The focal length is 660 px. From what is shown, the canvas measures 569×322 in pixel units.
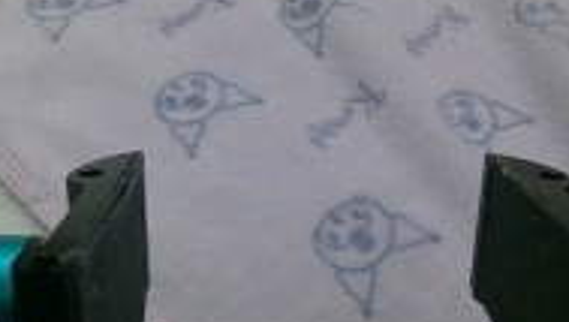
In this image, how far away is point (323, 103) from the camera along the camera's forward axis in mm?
186

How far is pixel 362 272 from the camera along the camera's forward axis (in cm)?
15.4

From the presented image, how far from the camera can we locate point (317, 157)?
0.572 ft

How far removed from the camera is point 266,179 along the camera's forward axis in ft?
0.55

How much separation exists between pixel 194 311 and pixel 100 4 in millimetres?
110

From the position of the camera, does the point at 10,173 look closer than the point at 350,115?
Yes

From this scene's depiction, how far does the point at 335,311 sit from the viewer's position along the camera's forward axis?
0.15 m

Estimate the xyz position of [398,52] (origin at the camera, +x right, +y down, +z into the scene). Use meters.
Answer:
(0.034, -0.033, 0.201)

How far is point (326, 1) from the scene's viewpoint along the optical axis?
0.21 metres

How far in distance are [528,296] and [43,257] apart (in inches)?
2.47

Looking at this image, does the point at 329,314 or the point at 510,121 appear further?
the point at 510,121

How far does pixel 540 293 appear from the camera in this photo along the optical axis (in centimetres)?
8.6

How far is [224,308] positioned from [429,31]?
0.11 metres

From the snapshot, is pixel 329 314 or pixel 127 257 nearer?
pixel 127 257

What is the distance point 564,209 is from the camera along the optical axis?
86 millimetres

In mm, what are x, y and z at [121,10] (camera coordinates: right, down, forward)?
(-51, -47, 204)

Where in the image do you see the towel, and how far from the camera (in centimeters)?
(395, 37), 20.5 centimeters

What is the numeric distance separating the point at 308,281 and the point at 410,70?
78mm
